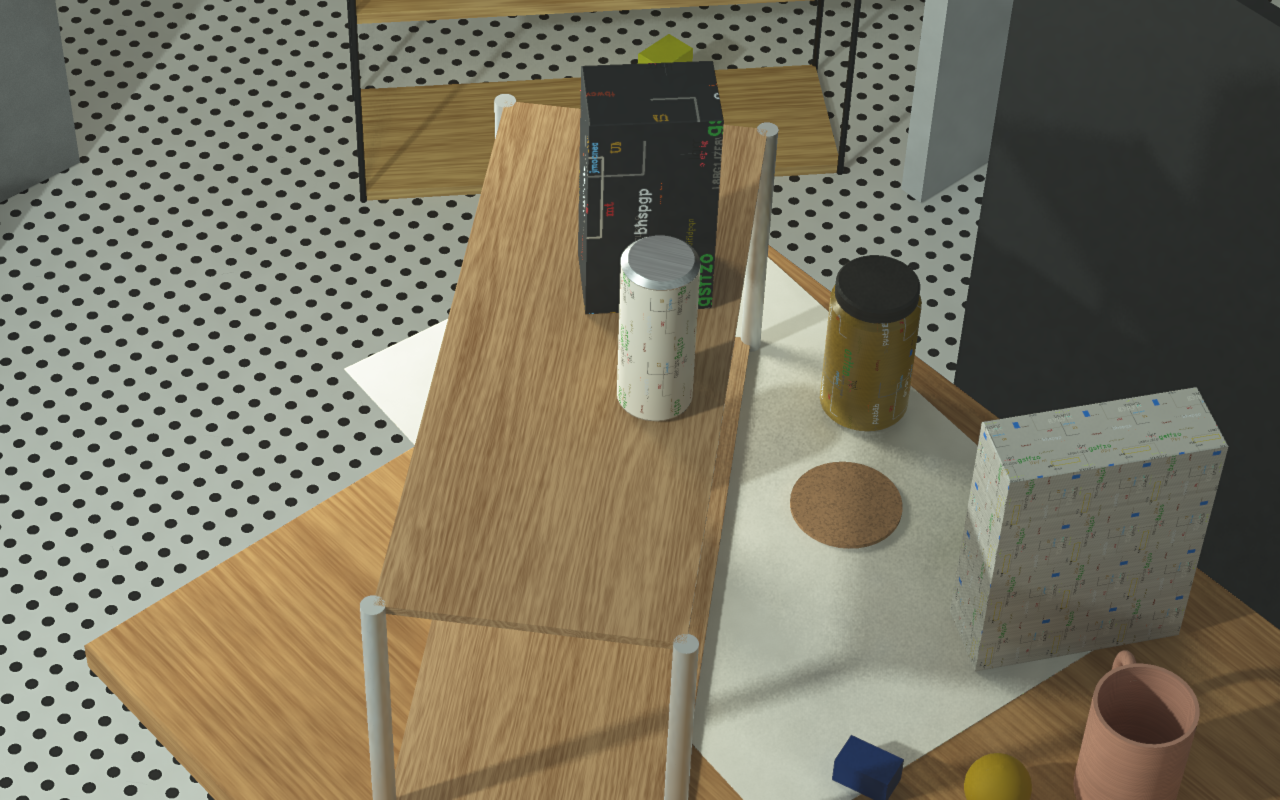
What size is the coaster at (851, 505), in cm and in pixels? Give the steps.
Actual span ~ 8.9 cm
Edge pixels: (790, 505), (902, 505)
Apparent span = 902 - 790 = 112 px
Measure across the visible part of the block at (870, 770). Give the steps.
Actual span ~ 4.7 cm
Edge pixels: (837, 755), (897, 783)
Apparent span = sqrt((897 - 837)**2 + (783 - 755)**2) = 66 px
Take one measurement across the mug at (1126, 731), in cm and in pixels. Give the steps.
Actual span ~ 7.2 cm
Edge pixels: (1087, 721), (1190, 747)
Apparent span = sqrt((1190 - 1087)**2 + (747 - 721)**2) = 106 px
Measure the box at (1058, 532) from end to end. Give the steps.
Actual span ~ 18.5 cm
Edge pixels: (960, 549), (1211, 508)
Apparent span = sqrt((1211 - 960)**2 + (549 - 508)**2) = 254 px
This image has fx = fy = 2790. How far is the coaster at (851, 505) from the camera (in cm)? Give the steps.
Depth = focal length * actual span / apparent span = 2790 * 8.9 / 112 = 221.7 cm
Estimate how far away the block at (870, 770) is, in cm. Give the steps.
Depth = focal length * actual span / apparent span = 2790 * 4.7 / 66 = 198.7 cm
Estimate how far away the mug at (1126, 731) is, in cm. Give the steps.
Depth = focal length * actual span / apparent span = 2790 * 7.2 / 106 = 189.5 cm
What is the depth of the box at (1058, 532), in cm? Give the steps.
Depth = focal length * actual span / apparent span = 2790 * 18.5 / 254 = 203.2 cm
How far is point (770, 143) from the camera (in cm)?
216.5
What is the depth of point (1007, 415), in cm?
282.9
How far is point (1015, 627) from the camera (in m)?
2.070
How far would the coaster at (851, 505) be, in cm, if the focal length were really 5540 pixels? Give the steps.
Depth = focal length * actual span / apparent span = 5540 * 8.9 / 112 = 440.2 cm
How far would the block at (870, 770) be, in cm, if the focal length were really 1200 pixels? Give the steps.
Depth = focal length * actual span / apparent span = 1200 * 4.7 / 66 = 85.5 cm
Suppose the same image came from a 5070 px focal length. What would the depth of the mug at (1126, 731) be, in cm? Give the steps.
Depth = focal length * actual span / apparent span = 5070 * 7.2 / 106 = 344.4 cm
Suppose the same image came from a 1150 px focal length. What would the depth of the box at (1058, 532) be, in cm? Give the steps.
Depth = focal length * actual span / apparent span = 1150 * 18.5 / 254 = 83.8 cm
